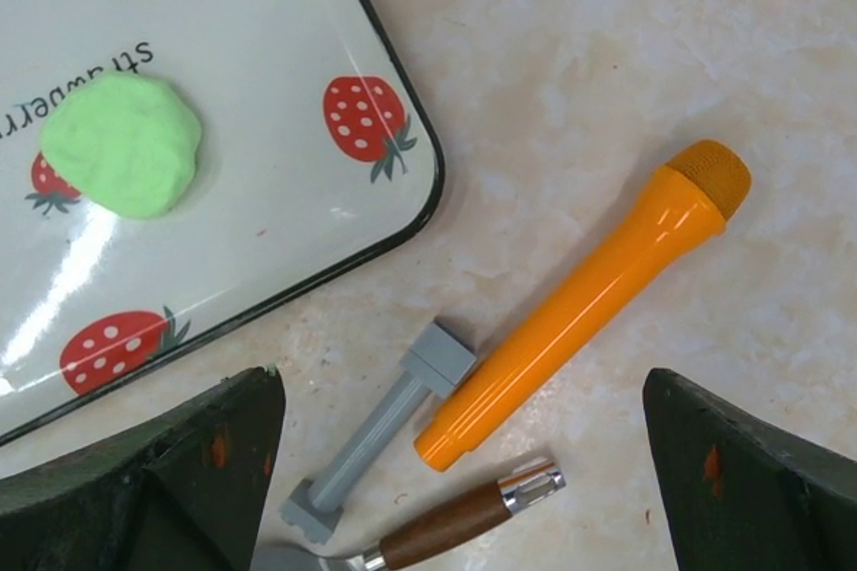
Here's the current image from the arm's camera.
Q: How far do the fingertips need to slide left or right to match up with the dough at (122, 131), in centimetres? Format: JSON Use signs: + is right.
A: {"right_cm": -19.0}
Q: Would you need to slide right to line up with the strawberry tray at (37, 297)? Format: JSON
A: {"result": false}
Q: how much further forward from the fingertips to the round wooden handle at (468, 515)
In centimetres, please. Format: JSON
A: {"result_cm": 5.4}
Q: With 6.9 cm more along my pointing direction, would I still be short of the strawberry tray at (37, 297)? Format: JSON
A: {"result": true}
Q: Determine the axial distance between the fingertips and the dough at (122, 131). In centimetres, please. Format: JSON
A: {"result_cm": 21.0}
